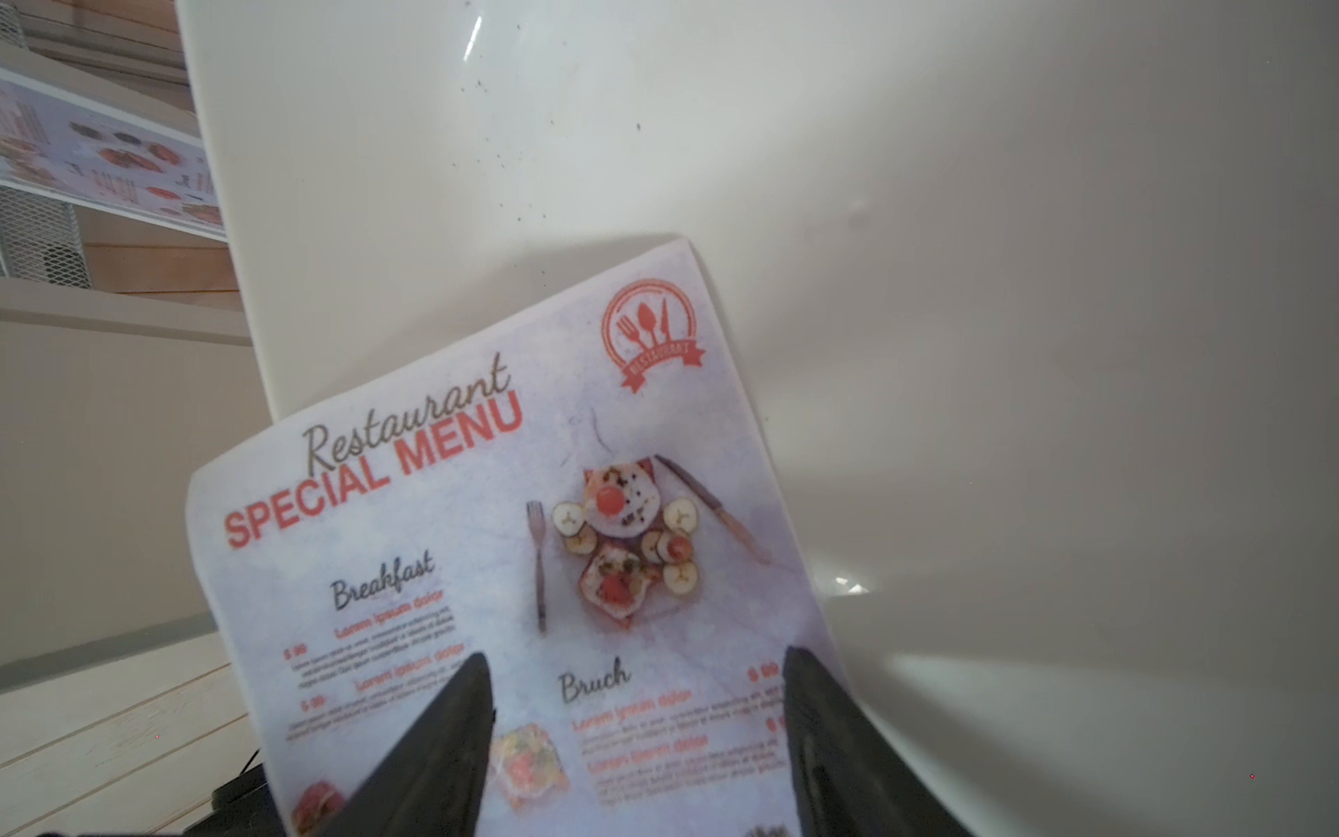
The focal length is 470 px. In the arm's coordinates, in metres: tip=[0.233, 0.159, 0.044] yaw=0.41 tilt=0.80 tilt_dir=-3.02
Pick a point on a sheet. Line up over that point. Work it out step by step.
Sheet: at (506, 552)
Going straight down, the gripper lands at: (654, 672)
Gap right in the image ≈ -0.032 m
Gap up in the image ≈ 0.018 m
Image right, in the arm's axes = (cos(yaw), sin(yaw)) = (cos(0.41), sin(0.41)) = (0.917, 0.399)
Image up, in the arm's axes = (-sin(yaw), cos(yaw)) = (-0.399, 0.917)
Move = gap right · image right + gap up · image up = -0.032 · (0.917, 0.399) + 0.018 · (-0.399, 0.917) = (-0.037, 0.004) m
New position = tip + move = (0.233, 0.159) + (-0.037, 0.004) = (0.196, 0.163) m
Length of the move = √((-0.037)² + 0.004²) = 0.037 m
Lined up already (within 0.02 m)? 0.037 ≥ 0.02, so no
